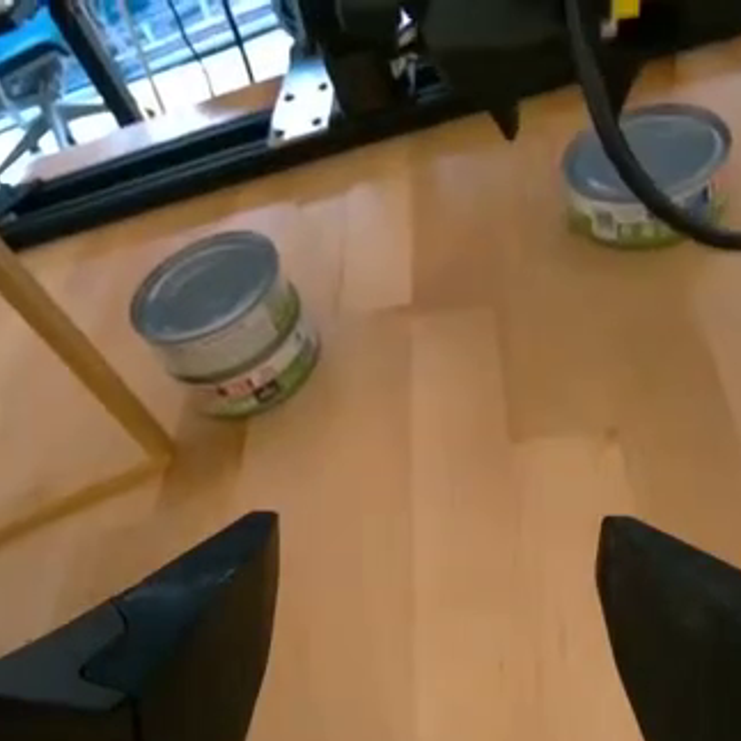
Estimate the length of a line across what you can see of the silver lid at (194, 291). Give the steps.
Actual size ≈ 8.4 cm
Opposite edges: (132, 323), (276, 251)
Apparent size = √((276 - 132)² + (323 - 251)²) = 161 px
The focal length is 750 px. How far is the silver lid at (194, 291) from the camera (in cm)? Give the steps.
Distance = focal length · actual size / apparent size = 750 · 8.4 / 161 = 39.1 cm
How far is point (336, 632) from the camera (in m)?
0.31
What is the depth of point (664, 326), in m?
0.35
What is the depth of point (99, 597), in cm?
36.5
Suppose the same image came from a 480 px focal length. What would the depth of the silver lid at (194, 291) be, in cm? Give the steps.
Distance = focal length · actual size / apparent size = 480 · 8.4 / 161 = 25.0 cm
